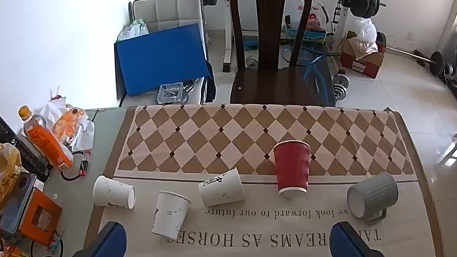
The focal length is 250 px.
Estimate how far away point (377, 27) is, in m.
2.074
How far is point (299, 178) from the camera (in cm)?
51.8
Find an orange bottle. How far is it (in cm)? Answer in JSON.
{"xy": [34, 127], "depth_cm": 48.1}
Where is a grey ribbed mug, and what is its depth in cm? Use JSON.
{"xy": [373, 194], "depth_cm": 46.3}
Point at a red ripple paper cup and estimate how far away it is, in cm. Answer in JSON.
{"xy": [290, 156], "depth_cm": 53.7}
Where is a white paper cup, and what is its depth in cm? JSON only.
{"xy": [113, 193], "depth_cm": 52.0}
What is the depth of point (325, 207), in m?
0.540
